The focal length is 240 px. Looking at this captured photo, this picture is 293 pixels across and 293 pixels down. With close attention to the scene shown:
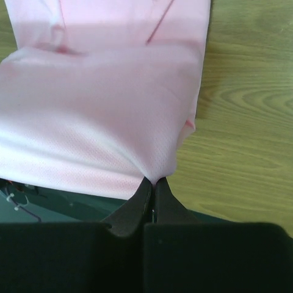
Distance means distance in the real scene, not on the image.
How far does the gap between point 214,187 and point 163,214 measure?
241 mm

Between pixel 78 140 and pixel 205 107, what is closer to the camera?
pixel 78 140

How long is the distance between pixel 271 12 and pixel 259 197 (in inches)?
8.03

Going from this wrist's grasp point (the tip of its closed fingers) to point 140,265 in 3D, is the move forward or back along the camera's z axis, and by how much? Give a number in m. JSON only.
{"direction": "back", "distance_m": 0.090}

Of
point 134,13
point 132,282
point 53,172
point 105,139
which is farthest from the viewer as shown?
point 134,13

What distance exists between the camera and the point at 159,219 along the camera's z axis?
0.261 ft

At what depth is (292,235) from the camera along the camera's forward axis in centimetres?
29.9

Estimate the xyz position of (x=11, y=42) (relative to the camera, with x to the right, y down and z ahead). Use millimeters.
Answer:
(-169, -131, 316)

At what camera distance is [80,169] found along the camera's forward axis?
15.8cm

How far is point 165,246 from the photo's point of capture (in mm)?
32

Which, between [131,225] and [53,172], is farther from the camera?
[53,172]

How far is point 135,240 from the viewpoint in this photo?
0.05 m

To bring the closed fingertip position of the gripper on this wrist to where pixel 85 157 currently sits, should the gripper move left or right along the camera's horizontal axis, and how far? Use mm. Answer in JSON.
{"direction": "left", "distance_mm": 44}

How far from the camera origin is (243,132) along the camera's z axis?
0.25 metres

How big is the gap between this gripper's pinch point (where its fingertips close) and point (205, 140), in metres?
0.14

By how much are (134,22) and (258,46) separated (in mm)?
117

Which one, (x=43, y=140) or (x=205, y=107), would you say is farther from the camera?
(x=205, y=107)

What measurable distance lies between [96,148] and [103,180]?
2.1cm

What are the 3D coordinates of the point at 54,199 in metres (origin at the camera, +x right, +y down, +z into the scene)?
(-0.186, 0.107, 0.503)

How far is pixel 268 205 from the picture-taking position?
0.29 m

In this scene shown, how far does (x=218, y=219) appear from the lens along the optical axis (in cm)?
34.0

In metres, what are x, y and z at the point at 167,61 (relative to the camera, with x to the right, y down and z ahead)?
(0.019, -0.076, 0.214)

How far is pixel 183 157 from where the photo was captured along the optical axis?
30.3 cm

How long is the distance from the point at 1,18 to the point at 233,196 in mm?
361

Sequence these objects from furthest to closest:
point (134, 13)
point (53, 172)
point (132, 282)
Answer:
1. point (134, 13)
2. point (53, 172)
3. point (132, 282)

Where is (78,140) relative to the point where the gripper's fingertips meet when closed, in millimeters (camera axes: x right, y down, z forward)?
(-49, -24, 6)
